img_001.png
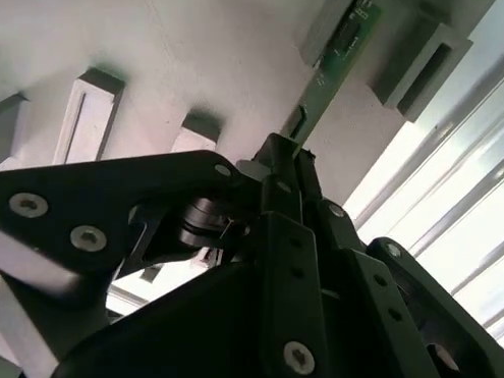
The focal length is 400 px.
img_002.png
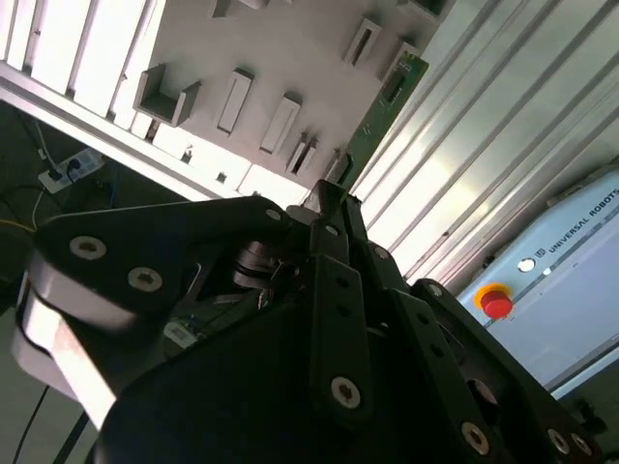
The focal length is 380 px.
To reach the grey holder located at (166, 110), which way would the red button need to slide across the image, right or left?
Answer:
left
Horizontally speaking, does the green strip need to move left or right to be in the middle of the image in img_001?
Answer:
left
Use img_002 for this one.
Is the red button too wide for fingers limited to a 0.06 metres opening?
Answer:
no
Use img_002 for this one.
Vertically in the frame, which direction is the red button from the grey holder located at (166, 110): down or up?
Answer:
down
